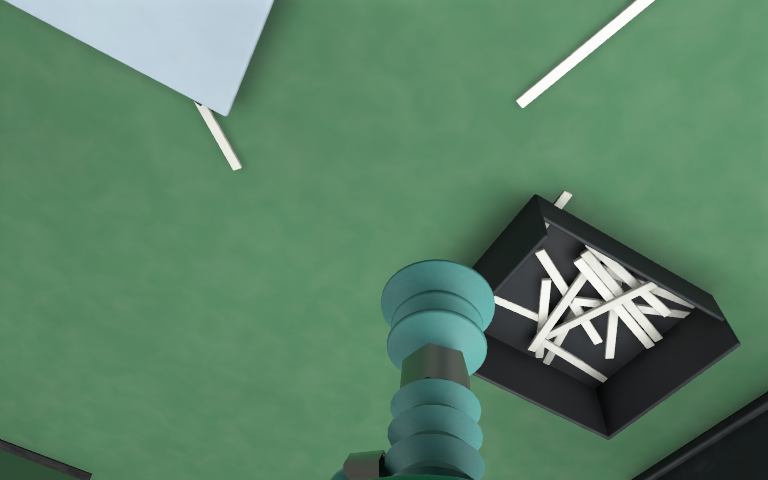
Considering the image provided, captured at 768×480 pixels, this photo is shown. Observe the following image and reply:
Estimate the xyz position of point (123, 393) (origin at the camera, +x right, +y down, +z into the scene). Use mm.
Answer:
(-443, 261, 954)

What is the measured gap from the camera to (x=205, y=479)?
1078mm

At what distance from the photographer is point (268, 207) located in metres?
0.711

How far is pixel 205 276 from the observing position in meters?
0.787

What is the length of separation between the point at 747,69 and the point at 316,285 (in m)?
0.556

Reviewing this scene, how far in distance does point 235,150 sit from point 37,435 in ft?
2.524

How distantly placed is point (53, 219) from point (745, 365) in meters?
0.970

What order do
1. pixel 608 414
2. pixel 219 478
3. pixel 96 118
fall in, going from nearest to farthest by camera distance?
pixel 96 118, pixel 608 414, pixel 219 478

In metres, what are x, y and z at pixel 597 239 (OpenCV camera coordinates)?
(0.249, -0.001, 0.654)

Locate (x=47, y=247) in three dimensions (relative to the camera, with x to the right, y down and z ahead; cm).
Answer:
(-47.2, 1.1, 78.6)

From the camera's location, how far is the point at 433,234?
2.326ft

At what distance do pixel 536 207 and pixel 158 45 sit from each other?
443 millimetres

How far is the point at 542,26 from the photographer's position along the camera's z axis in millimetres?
557

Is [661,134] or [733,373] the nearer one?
[661,134]

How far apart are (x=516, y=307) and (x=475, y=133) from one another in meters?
0.256

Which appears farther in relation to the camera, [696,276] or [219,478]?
[219,478]

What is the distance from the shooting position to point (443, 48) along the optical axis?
579mm

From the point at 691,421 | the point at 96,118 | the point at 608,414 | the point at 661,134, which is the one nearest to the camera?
the point at 661,134

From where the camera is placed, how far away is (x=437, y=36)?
1.879 feet

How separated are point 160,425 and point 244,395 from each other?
0.638 feet

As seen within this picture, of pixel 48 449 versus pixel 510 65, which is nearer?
pixel 510 65

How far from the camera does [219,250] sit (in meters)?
0.758

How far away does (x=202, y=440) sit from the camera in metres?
1.007
